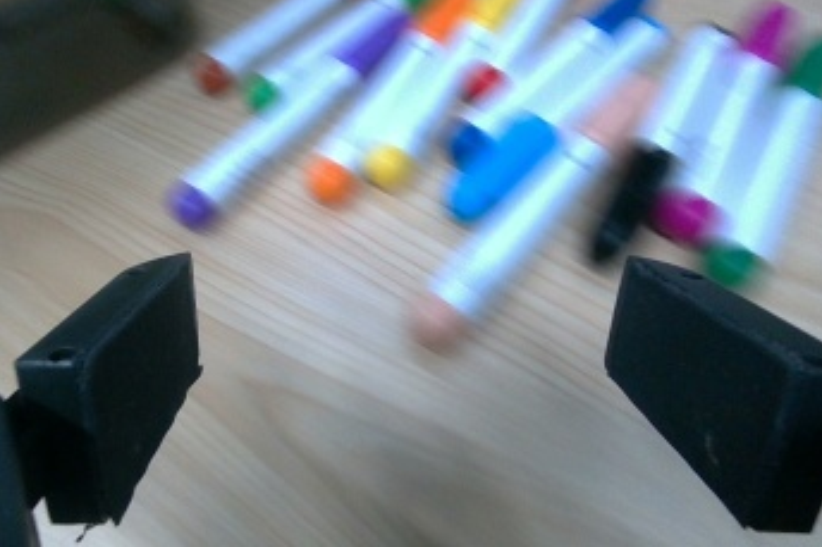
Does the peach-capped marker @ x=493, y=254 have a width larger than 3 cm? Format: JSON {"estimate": false}
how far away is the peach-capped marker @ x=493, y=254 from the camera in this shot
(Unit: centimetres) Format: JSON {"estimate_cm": 14.9}
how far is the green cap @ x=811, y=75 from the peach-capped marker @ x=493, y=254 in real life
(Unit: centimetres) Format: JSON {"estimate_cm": 14.7}
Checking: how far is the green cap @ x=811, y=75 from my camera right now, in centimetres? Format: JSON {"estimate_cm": 18.7}
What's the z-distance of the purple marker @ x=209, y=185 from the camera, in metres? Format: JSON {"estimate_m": 0.172}
